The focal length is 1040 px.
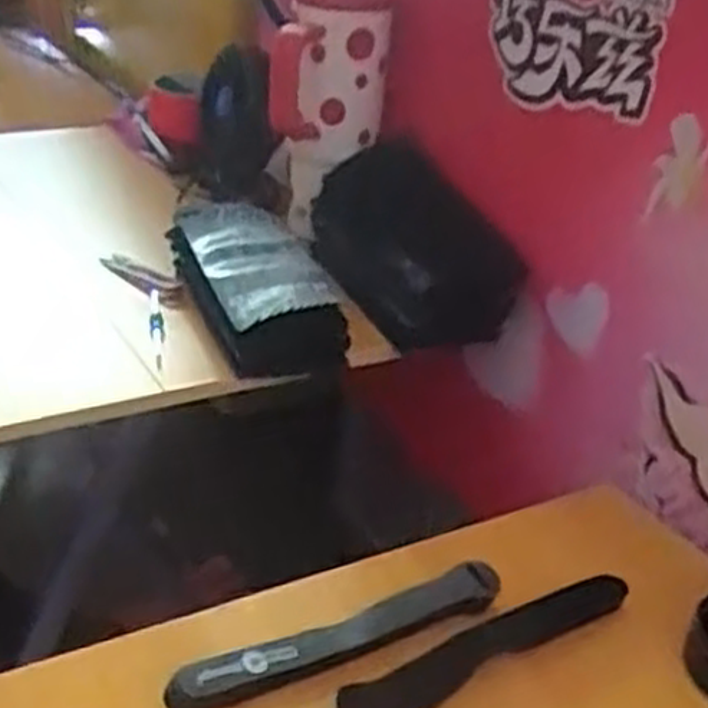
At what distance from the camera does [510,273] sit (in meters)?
0.792

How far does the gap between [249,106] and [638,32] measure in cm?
59.6

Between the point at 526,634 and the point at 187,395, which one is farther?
the point at 187,395

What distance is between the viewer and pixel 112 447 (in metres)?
0.993

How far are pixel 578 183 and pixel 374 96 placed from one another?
24.3 centimetres

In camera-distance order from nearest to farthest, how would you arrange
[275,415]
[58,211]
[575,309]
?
[575,309]
[275,415]
[58,211]

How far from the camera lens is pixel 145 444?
0.998m

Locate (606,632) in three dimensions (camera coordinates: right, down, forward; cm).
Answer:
(15.7, 17.5, 65.4)

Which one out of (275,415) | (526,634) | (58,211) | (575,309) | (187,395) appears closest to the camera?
(526,634)

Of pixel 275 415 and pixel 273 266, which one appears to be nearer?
pixel 273 266

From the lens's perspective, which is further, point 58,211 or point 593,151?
point 58,211

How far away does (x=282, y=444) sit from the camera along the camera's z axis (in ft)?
3.294

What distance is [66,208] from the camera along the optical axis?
56.50 inches

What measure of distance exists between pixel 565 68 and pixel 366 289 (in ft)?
0.761

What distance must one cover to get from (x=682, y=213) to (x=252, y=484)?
0.473m

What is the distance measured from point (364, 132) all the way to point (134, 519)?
0.443m

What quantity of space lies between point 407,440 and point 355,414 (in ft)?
0.180

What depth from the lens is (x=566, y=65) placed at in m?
0.853

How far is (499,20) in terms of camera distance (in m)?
0.924

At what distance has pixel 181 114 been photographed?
1359mm

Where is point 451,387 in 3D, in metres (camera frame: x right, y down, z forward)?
(0.088, 0.031, 0.965)

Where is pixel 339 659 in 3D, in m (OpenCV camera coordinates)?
(-0.008, 0.165, 0.553)

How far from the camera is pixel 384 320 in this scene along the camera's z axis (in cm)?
85.0
